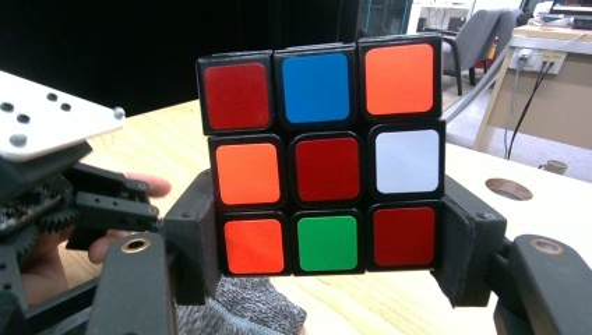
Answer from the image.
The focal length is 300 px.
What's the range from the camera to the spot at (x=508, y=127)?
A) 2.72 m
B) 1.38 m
B)
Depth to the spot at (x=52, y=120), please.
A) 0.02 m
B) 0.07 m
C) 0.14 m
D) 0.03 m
C)
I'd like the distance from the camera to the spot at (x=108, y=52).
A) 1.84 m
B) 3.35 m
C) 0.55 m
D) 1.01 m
D)
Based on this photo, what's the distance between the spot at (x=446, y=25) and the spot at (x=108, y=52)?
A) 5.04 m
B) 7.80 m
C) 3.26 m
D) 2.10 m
A)
